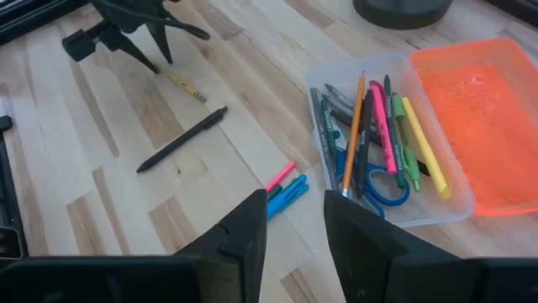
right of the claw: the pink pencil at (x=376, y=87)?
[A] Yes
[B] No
A
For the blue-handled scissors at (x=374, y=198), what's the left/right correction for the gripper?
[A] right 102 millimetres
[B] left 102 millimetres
A
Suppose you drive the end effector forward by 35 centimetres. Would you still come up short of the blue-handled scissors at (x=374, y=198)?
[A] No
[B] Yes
A
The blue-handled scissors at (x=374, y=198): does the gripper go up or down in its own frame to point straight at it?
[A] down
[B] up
A
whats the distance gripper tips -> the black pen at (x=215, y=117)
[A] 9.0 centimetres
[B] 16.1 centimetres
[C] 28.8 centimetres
C
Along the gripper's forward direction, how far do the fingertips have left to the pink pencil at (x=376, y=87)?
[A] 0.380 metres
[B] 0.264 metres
B
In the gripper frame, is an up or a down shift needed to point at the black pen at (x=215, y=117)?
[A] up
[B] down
B
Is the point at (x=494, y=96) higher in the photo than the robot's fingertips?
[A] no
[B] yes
B
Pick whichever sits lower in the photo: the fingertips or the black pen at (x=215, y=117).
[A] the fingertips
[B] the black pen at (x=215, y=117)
A
